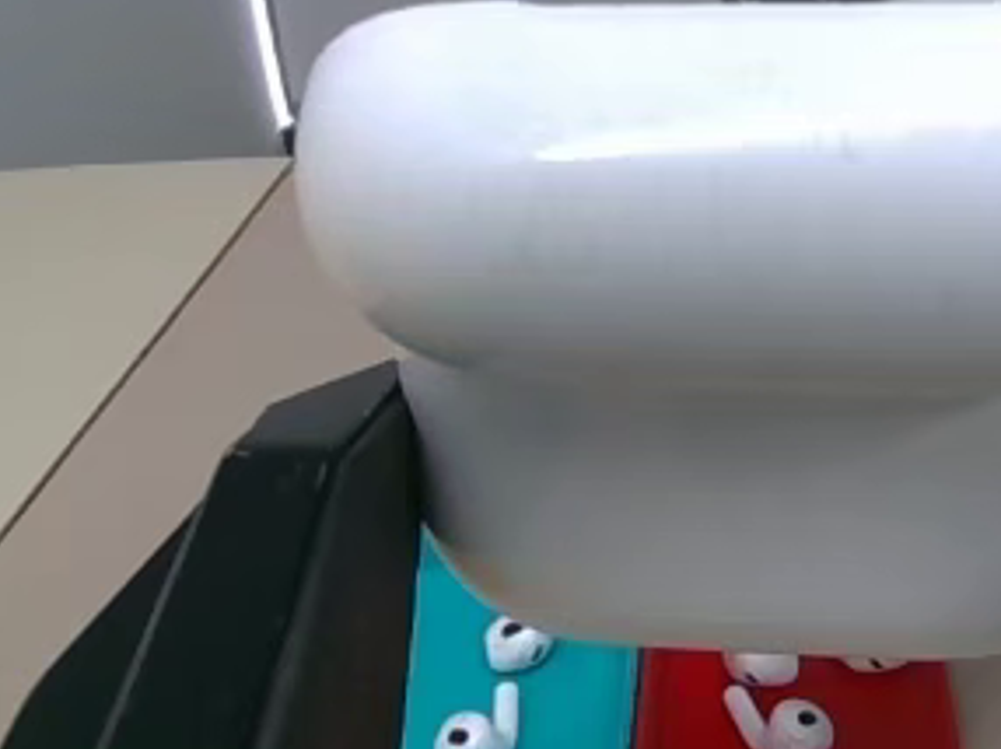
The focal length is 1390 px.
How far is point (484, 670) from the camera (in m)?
0.35
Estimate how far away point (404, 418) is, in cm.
9.6
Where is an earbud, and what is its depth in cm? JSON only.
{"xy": [789, 736], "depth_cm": 31.0}
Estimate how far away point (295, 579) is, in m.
0.07
